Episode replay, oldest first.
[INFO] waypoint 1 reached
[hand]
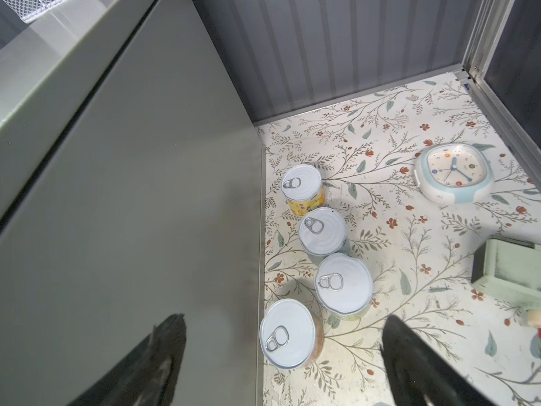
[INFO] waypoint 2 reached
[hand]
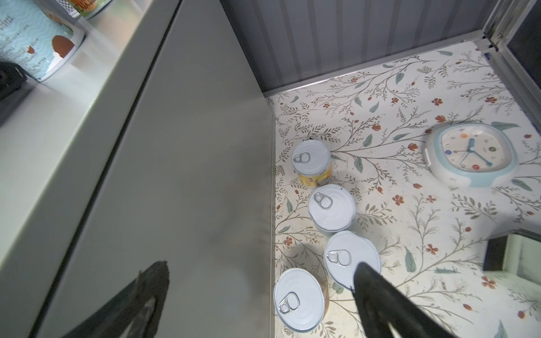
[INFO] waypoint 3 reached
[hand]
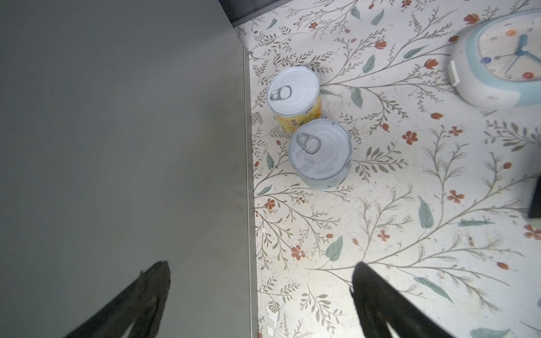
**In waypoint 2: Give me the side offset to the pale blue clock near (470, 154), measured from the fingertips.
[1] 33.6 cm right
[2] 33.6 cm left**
[1] 33.6 cm right

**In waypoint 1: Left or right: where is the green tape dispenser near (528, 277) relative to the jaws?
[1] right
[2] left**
[1] right

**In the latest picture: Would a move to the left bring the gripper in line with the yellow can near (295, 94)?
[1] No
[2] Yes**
[1] No

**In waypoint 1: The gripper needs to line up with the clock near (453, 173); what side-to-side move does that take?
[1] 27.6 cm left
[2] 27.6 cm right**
[2] 27.6 cm right

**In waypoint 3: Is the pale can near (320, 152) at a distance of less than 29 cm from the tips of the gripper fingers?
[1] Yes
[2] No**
[1] Yes

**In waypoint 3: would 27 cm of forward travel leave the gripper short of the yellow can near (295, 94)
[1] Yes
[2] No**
[2] No

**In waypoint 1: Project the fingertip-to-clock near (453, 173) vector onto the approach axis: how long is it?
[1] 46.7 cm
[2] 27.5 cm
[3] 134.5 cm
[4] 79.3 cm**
[2] 27.5 cm

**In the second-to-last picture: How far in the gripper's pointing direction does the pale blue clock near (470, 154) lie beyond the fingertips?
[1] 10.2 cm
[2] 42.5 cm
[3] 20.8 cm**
[3] 20.8 cm

